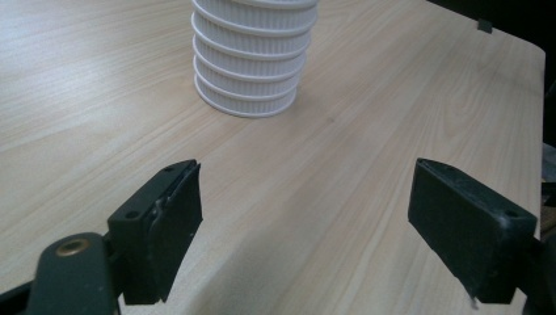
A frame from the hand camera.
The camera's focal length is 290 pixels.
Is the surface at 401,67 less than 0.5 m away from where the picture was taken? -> Yes
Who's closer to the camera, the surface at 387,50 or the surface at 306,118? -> The closer one is the surface at 306,118.
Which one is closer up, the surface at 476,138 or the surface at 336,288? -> It looks like the surface at 336,288 is nearer.
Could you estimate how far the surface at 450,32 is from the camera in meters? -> The surface at 450,32 sits about 0.382 m away.
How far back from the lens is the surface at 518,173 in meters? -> 0.213 m.
